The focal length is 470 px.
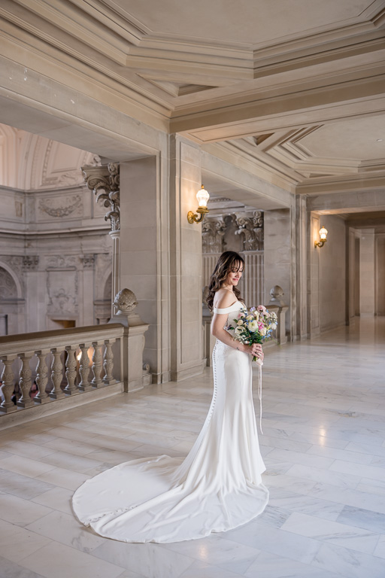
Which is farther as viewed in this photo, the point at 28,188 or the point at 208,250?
the point at 28,188

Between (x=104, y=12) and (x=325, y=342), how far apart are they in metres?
9.61

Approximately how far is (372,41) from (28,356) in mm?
5213

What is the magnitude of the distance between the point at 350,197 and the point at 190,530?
11400 mm

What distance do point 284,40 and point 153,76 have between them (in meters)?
1.68

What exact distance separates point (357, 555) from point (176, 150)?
20.3 feet

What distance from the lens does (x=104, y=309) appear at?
17844 mm

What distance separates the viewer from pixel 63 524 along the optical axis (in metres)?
2.98

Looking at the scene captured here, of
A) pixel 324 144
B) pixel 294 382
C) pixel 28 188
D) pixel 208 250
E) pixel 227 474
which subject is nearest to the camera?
pixel 227 474

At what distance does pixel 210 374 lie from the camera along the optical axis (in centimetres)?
799

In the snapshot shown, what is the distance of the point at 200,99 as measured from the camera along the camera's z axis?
6879 millimetres

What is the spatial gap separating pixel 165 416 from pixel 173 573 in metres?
3.02

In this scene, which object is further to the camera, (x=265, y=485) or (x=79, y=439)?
(x=79, y=439)

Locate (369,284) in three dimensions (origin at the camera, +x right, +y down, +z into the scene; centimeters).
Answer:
(810, -22, 2142)

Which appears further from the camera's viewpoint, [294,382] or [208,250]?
[208,250]

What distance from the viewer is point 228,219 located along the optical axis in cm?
1432

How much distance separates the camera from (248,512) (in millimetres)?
3080

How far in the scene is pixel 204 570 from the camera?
248 centimetres

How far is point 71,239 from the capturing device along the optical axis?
18.3m

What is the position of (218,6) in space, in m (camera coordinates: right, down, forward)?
(0.27, -2.89, 4.79)

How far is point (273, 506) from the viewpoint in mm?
3236

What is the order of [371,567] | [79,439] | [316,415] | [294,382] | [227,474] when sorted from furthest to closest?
[294,382] → [316,415] → [79,439] → [227,474] → [371,567]

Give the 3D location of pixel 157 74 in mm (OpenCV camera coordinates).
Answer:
(-445, -2724, 5961)
